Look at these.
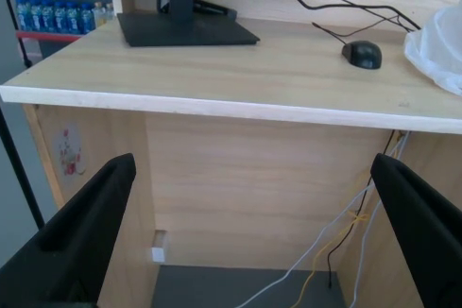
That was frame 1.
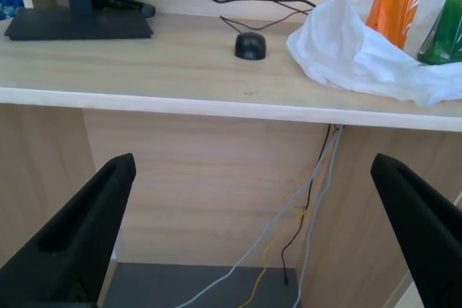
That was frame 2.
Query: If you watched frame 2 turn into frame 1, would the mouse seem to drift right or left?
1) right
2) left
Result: 1
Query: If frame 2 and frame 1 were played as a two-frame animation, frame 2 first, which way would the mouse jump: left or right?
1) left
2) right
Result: 2
